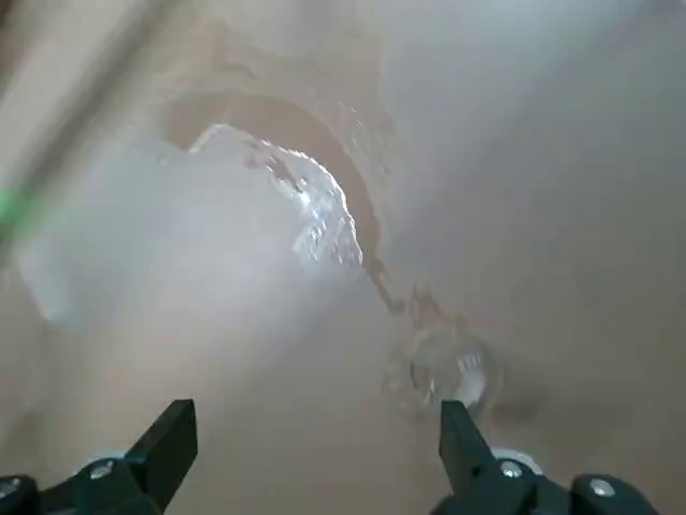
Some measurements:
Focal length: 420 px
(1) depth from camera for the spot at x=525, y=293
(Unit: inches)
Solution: 16.2 inches
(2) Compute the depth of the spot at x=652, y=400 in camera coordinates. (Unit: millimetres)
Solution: 356 millimetres
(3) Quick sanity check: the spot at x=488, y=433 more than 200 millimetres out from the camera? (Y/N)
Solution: Y
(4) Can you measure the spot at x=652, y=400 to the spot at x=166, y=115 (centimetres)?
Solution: 73.2 centimetres
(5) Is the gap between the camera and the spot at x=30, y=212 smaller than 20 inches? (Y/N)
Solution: N
